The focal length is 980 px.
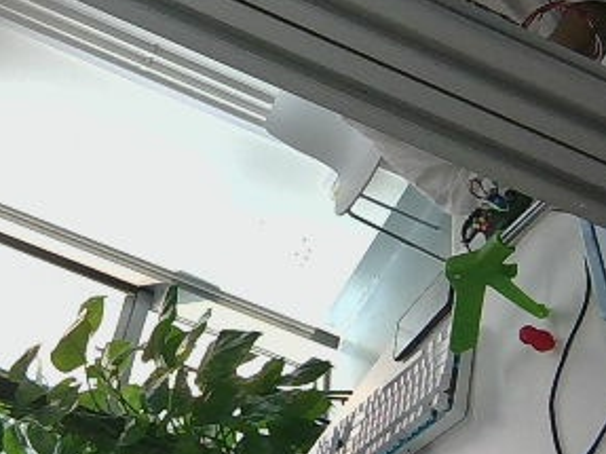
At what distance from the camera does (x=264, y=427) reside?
9.760 ft

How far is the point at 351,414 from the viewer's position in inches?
55.81

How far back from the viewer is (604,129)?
0.430 meters

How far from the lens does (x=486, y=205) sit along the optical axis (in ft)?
4.095

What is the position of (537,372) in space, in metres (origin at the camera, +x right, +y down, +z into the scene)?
(0.237, 0.148, 1.016)

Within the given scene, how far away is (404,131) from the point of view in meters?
0.435

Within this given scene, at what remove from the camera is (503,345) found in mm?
1112

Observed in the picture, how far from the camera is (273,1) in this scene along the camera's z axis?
1.319ft

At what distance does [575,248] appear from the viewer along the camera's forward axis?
3.447 ft

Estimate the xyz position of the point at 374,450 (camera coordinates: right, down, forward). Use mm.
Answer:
(91, 286, 1269)

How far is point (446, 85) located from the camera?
41.8 cm
